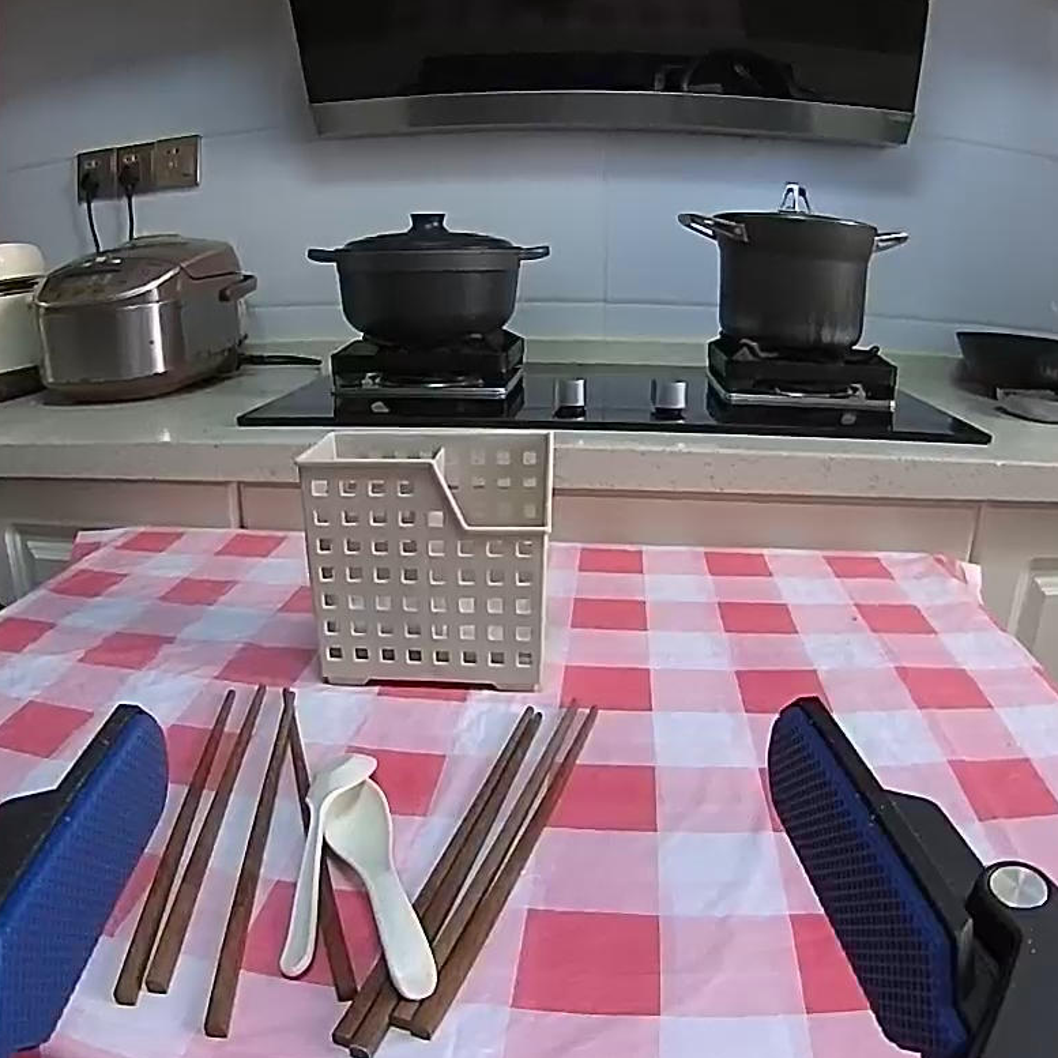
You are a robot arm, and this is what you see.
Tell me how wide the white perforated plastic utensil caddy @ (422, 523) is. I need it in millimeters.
142 millimeters
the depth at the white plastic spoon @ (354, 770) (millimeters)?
398 millimeters
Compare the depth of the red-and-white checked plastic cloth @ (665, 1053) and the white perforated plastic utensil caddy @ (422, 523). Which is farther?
The white perforated plastic utensil caddy
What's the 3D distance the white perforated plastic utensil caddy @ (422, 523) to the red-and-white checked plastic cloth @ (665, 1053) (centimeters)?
31.6 centimeters
